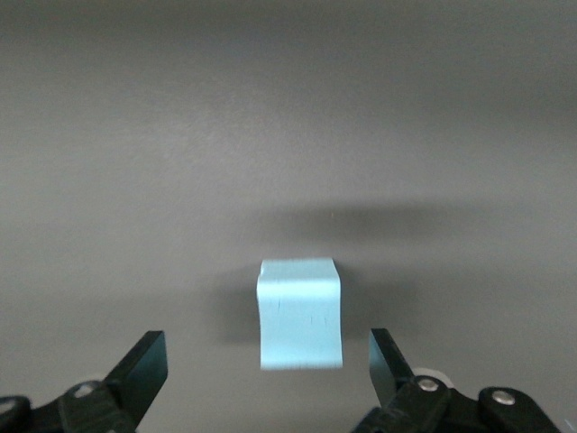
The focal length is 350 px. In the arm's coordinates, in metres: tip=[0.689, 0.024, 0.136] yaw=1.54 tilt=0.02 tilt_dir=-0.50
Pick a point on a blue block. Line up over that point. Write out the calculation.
Blue block: pixel (297, 290)
Spot straight below the gripper: (276, 304)
Offset right in the picture ≈ 0.014 m
Offset up in the picture ≈ 0.009 m
Picture right, in the arm's axes = (cos(yaw), sin(yaw)) = (cos(1.54), sin(1.54)) = (0.031, 1.000)
Picture up, in the arm's axes = (-sin(yaw), cos(yaw)) = (-1.000, 0.031)
Move = offset right * picture right + offset up * picture up = 0.014 * (0.031, 1.000) + 0.009 * (-1.000, 0.031) = (-0.009, 0.014) m
Target = tip + move = (0.689, 0.024) + (-0.009, 0.014) = (0.680, 0.038) m
Distance to move = sqrt((-0.009)^2 + 0.014^2) = 0.017 m
Lined up to begin with (within 0.02 m)? 0.017 < 0.02, so yes
